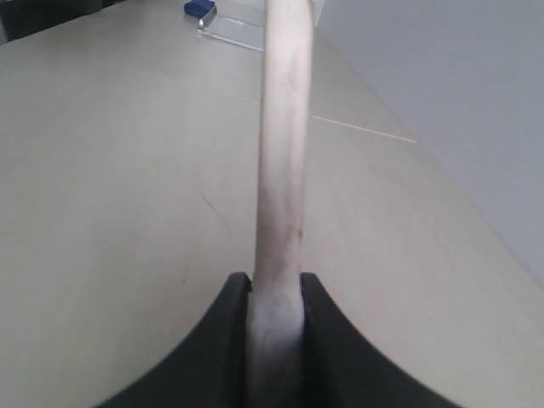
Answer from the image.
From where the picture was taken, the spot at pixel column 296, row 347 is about 9.2 cm away.
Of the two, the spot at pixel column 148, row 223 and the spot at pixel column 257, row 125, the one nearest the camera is the spot at pixel column 148, row 223.
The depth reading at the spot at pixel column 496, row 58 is 58.4 cm.
